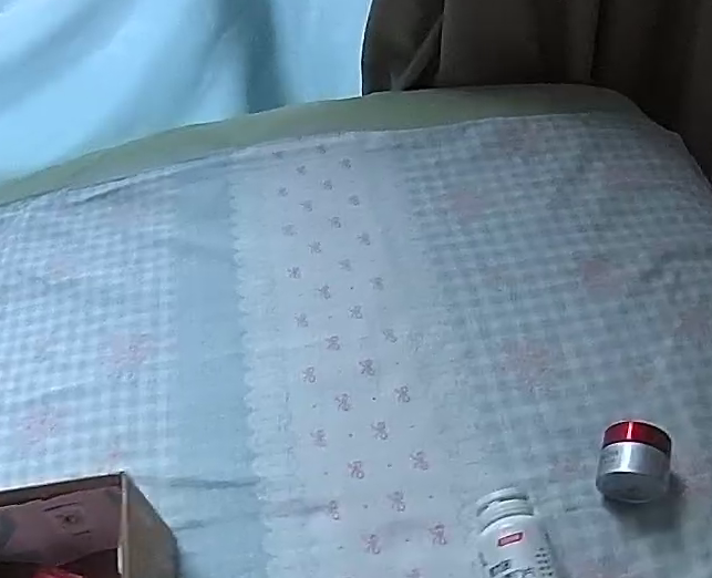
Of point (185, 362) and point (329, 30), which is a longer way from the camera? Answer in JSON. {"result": "point (329, 30)"}
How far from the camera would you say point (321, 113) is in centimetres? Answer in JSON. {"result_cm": 79.0}
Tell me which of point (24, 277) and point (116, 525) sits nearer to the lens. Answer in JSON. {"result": "point (116, 525)"}
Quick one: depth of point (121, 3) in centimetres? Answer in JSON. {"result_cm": 87.5}
